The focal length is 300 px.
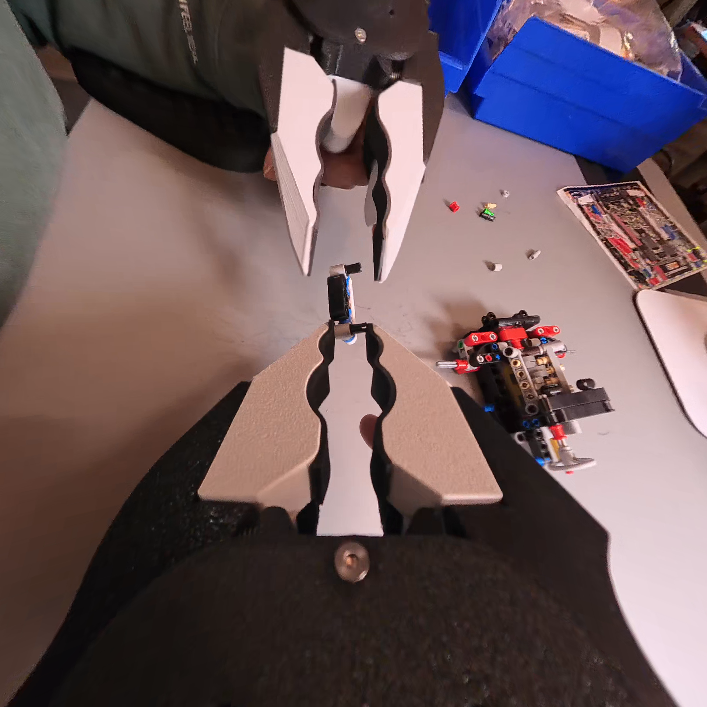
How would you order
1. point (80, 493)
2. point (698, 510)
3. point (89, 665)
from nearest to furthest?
point (89, 665) < point (80, 493) < point (698, 510)

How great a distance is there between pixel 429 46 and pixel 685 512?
1.202 ft

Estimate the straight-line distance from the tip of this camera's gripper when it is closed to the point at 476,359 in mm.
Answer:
103

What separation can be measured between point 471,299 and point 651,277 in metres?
0.270

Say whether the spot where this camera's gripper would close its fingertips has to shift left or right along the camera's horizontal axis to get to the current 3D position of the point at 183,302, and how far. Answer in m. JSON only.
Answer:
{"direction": "left", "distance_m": 0.113}

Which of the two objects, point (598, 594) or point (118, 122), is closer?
point (598, 594)

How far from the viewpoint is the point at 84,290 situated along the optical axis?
0.184 metres

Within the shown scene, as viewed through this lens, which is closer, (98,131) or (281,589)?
(281,589)

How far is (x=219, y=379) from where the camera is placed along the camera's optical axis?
0.183m

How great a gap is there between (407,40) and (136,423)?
0.808ft

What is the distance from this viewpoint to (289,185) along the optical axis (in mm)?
141

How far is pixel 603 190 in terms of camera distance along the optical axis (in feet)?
1.345

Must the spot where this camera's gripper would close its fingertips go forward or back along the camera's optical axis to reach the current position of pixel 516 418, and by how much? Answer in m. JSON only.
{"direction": "forward", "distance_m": 0.055}

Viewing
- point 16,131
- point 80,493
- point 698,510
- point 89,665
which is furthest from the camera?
point 698,510

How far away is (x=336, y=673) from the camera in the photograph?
1.52 inches

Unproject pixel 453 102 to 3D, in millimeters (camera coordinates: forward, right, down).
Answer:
(405, 137, -343)

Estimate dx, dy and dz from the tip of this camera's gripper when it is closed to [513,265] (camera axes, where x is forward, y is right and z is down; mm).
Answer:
(146, 161, -74)

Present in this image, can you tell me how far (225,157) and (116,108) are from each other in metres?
0.095

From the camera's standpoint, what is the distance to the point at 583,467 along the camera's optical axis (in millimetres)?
159

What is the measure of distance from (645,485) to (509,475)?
263 millimetres

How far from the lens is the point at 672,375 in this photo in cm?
28.6

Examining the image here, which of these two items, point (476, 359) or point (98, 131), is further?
point (98, 131)

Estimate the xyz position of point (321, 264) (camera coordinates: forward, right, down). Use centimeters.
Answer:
(23.9, -2.6, -7.2)

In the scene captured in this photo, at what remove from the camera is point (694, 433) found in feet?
0.876

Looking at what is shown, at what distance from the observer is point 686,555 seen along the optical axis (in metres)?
0.215

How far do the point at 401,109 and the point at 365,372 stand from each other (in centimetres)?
15.1

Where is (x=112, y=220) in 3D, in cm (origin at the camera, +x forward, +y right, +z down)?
(20.7, -16.8, -9.3)
